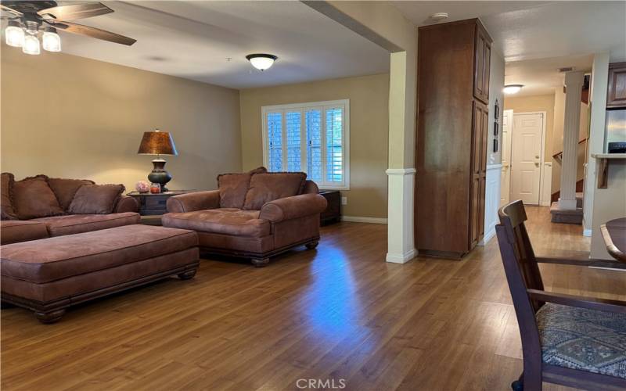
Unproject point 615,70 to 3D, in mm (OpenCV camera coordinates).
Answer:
(4041, -1668, 5191)

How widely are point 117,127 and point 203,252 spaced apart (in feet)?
7.57

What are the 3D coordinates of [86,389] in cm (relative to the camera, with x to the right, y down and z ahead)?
(-100, 86, 171)

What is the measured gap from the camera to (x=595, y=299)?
1.14 metres

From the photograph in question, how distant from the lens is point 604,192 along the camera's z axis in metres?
3.54

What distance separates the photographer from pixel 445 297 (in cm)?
283

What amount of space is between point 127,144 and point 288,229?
277 centimetres

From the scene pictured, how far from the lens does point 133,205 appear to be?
4.47 meters

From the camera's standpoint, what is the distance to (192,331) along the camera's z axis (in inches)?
90.4

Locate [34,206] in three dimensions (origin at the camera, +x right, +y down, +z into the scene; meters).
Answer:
(-2.81, 0.11, 3.92)

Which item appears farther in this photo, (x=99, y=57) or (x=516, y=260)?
(x=99, y=57)

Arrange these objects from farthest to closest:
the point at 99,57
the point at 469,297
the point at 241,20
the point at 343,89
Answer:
the point at 343,89 > the point at 99,57 > the point at 241,20 > the point at 469,297

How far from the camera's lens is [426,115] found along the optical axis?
3.87 meters

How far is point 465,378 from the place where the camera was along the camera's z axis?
5.86ft

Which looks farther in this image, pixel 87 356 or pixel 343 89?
pixel 343 89

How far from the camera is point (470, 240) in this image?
3.88 metres

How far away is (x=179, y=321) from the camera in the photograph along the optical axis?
2.46 metres

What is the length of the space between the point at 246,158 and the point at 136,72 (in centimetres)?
242

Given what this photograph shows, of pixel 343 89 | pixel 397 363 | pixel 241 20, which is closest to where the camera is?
pixel 397 363

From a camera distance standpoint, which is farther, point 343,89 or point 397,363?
point 343,89

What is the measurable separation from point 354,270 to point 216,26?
2.59 m

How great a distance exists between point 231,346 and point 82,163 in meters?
3.76

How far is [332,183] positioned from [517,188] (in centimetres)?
452
